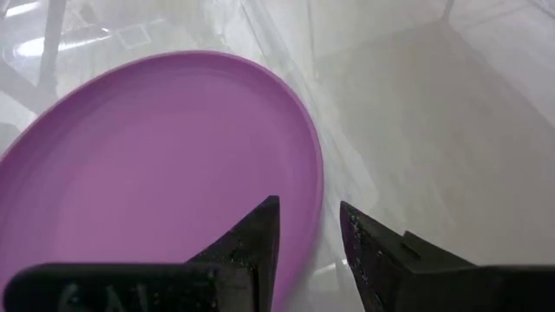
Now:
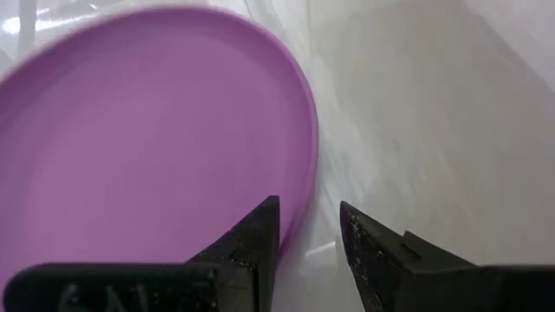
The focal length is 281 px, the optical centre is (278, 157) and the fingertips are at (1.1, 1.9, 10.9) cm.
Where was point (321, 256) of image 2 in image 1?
[326, 278]
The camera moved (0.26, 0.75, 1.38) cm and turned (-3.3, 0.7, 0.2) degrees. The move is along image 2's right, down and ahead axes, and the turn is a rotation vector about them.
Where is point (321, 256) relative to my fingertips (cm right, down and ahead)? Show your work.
Same point in image 1: (326, 278)
Lens distortion: small
Without the rotation = (326, 278) rotated by (3.3, -0.7, -0.2) degrees = (322, 259)
Disparity in y = 259 - 256 = 3 px, too small to triangulate
Depth by eye ≈ 11.5 cm
Right of the camera = (x - centre x) * depth / focal length = (321 - 278) * 11.5 / 281 = 1.8 cm
Down from the camera = (y - centre y) * depth / focal length = (256 - 157) * 11.5 / 281 = 4.1 cm
Offset = (right, down, depth) - fingertips = (1.8, 4.1, 11.5) - (1.1, 1.9, 10.9) = (0.7, 2.2, 0.6) cm
Between the fingers? no
